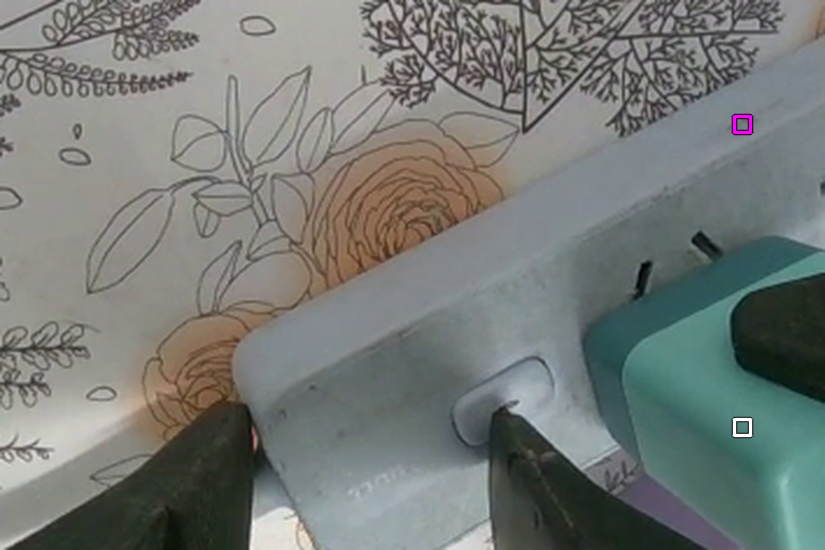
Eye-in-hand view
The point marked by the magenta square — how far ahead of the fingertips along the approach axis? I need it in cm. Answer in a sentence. Only counting the approach direction, the point marked by the magenta square is forward of the fingertip plane by 4.4 cm.
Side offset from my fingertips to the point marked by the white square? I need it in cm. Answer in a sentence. The left/right displacement of the point marked by the white square relative to the tool tip is 4.8 cm to the right.
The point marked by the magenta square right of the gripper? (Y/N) Y
